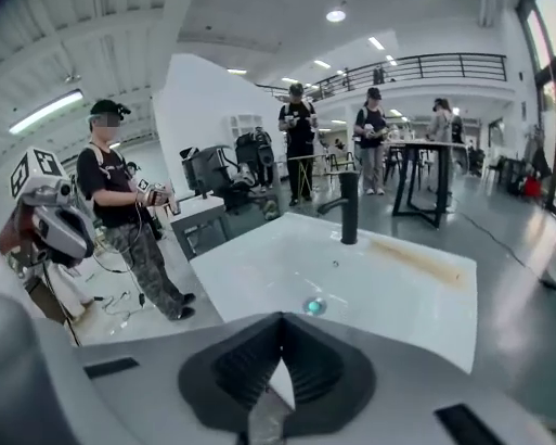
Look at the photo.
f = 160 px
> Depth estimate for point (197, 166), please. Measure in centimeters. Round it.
Point (197, 166) appears at a camera distance of 246 centimeters.
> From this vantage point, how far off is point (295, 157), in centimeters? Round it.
From where the picture was taken, point (295, 157) is about 208 centimeters away.
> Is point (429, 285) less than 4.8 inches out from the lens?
no
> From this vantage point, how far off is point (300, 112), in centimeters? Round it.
Measured from the camera, point (300, 112) is 182 centimeters away.
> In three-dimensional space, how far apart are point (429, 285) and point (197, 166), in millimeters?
Between point (429, 285) and point (197, 166), the distance is 2924 millimeters.
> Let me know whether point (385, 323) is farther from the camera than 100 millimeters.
yes
